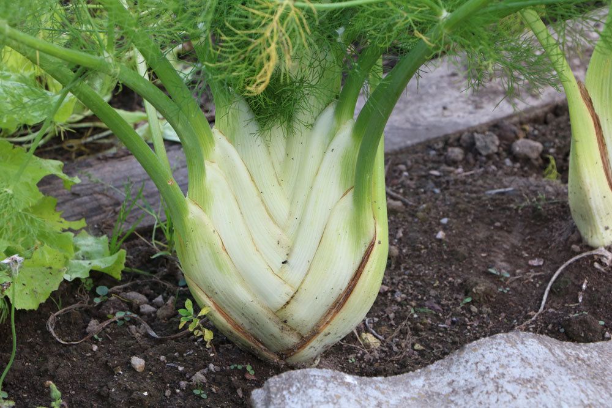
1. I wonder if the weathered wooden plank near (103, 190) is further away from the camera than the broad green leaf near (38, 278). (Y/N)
Y
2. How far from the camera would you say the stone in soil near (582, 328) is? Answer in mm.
502 millimetres
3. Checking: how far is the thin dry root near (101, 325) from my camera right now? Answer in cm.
50.1 centimetres
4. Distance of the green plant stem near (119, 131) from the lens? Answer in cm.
44.0 centimetres
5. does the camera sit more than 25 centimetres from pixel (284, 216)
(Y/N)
Y
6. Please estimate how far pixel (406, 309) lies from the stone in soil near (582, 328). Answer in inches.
3.6 inches
